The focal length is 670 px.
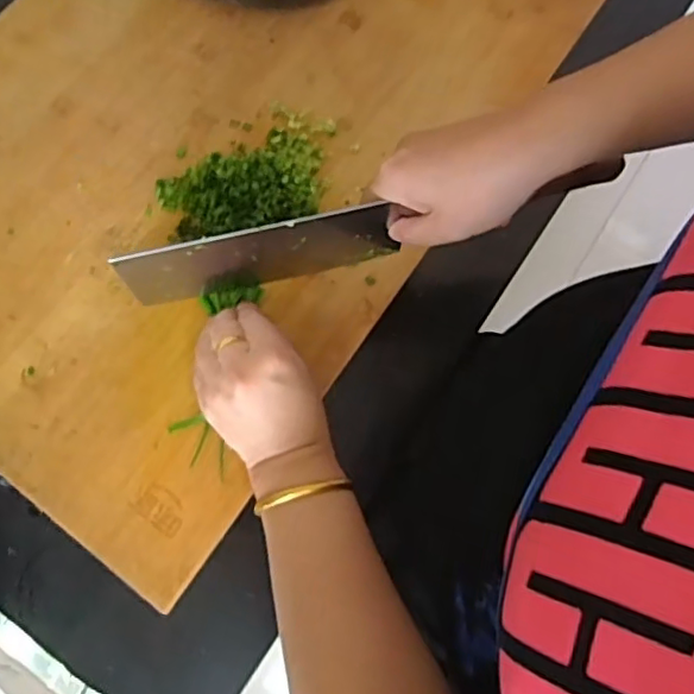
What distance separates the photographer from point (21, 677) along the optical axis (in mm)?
399

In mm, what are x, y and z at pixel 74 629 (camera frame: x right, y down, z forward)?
(-173, 174, 415)

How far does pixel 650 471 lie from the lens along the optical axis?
0.20 meters

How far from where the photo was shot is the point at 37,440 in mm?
417

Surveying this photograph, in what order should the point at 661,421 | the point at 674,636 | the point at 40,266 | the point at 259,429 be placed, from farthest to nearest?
the point at 40,266, the point at 259,429, the point at 661,421, the point at 674,636

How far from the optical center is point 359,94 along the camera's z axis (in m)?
0.51

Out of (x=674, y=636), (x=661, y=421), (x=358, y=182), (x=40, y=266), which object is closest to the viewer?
(x=674, y=636)

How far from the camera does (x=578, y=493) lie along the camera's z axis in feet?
0.68

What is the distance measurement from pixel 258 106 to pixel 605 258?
0.29 metres

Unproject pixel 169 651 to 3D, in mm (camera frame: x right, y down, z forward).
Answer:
(-114, 186, 422)

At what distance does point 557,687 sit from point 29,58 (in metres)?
0.53

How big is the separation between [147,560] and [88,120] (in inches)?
12.70

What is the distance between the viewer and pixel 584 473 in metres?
0.21

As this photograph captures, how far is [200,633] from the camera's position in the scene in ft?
1.40

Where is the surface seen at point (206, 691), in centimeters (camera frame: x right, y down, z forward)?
(-9.0, 20.6, 41.9)

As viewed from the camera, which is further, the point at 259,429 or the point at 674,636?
the point at 259,429

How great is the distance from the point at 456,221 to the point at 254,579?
10.09 inches

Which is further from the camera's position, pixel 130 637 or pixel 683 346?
pixel 130 637

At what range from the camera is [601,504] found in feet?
0.66

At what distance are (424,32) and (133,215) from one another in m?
0.28

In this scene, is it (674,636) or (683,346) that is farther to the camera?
(683,346)

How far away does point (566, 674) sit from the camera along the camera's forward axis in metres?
0.19
